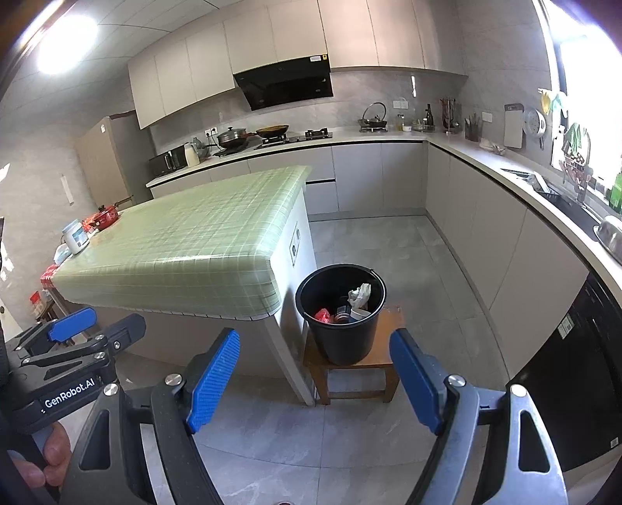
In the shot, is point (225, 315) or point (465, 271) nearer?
point (225, 315)

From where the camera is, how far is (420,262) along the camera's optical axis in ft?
5.40

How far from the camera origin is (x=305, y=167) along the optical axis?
101.2 centimetres

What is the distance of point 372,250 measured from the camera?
1.84m

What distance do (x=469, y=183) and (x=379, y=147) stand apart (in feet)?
2.96

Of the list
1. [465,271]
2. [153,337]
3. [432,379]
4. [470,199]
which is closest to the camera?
[432,379]

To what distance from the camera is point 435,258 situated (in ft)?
5.41

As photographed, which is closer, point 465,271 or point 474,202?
point 474,202

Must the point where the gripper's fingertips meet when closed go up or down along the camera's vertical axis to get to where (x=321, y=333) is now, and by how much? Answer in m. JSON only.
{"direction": "down", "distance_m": 0.129}

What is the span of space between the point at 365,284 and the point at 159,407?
63.5 centimetres

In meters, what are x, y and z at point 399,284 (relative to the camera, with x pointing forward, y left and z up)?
(1.508, -0.575, -0.106)

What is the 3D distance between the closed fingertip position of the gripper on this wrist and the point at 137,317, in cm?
12.7

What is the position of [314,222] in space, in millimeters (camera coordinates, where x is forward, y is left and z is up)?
(2336, -17, 449)

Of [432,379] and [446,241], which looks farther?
[446,241]

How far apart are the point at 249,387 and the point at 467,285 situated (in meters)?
1.49

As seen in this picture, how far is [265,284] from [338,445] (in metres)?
0.83

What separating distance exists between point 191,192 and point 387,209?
69.63 inches

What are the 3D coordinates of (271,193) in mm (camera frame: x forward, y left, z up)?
(735, 134, 241)

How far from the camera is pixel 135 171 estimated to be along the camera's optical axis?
2.02 meters

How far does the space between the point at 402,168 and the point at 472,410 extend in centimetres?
218.5

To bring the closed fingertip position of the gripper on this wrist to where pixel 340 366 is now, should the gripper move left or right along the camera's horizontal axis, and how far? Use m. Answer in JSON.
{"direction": "right", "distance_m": 0.086}

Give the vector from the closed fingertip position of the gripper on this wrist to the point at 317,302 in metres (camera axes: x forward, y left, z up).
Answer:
(0.602, -0.014, -0.070)

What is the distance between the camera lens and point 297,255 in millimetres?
863

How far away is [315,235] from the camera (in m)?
2.15

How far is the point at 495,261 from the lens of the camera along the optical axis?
1009 mm

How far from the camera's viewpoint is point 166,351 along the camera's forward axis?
1.14m

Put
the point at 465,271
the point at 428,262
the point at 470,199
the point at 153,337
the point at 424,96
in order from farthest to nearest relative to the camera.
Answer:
1. the point at 424,96
2. the point at 428,262
3. the point at 465,271
4. the point at 470,199
5. the point at 153,337
